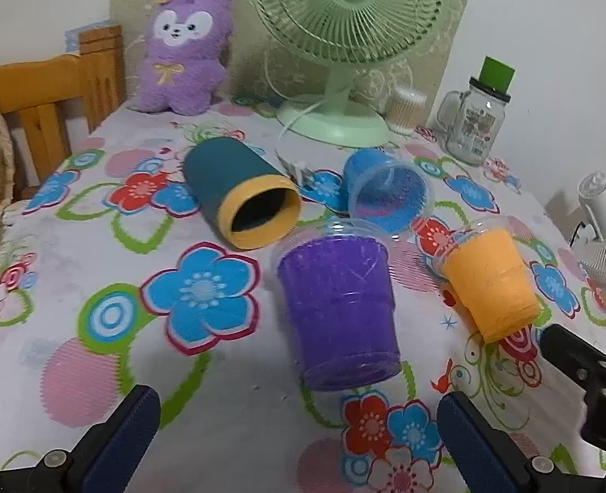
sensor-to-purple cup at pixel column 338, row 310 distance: 163 mm
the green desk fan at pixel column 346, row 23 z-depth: 302 mm
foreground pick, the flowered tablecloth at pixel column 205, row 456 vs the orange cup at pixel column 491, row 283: the flowered tablecloth
